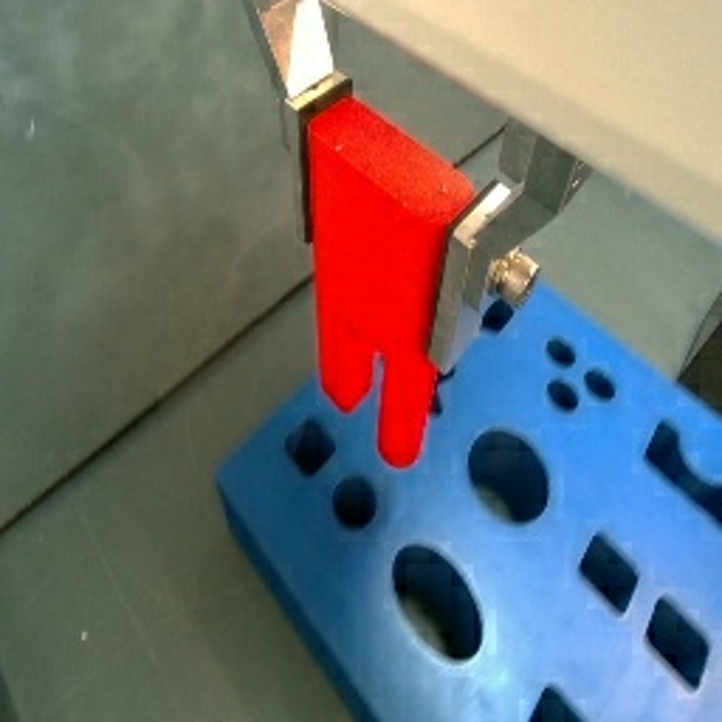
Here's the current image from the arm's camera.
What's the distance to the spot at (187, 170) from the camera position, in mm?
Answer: 304
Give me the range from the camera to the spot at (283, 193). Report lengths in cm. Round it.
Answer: 35
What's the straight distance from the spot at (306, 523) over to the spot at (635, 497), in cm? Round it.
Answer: 17
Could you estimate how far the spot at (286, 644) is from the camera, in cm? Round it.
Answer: 23
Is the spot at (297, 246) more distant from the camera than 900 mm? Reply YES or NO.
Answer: NO.
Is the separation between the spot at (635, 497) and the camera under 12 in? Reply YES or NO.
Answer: YES.
